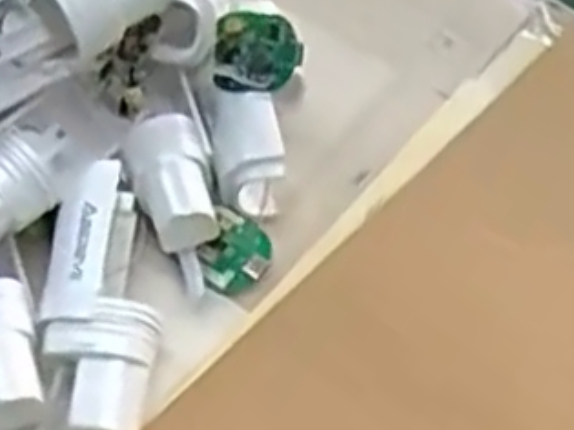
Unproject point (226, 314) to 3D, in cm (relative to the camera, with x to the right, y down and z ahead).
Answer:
(-2.1, 3.5, 39.0)

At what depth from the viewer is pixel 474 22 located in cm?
47.8

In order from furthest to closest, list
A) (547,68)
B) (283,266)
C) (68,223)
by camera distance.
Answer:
(547,68)
(283,266)
(68,223)

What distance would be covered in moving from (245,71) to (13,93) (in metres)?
0.084

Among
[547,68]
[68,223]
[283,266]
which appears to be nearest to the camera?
[68,223]

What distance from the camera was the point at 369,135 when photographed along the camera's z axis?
0.448m

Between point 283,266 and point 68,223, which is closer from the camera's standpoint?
point 68,223

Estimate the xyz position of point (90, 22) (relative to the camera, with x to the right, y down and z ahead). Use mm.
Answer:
(-64, -63, 362)

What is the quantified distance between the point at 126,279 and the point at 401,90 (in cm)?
14.7

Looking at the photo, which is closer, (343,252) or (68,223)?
(68,223)

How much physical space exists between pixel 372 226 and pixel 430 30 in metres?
0.110

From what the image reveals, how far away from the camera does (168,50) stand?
428mm

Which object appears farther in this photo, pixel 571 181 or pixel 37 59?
pixel 571 181

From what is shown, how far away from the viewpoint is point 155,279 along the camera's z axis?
15.52 inches

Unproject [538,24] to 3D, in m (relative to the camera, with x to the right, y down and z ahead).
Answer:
(0.108, -0.081, 0.480)

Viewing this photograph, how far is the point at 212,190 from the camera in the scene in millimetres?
403

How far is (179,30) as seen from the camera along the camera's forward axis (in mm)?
430

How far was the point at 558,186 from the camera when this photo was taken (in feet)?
1.368

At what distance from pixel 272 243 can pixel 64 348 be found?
9.1 cm

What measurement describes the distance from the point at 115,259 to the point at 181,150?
0.045 metres

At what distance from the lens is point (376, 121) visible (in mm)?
453

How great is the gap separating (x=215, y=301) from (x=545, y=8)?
207mm

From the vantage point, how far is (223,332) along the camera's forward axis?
38.7cm
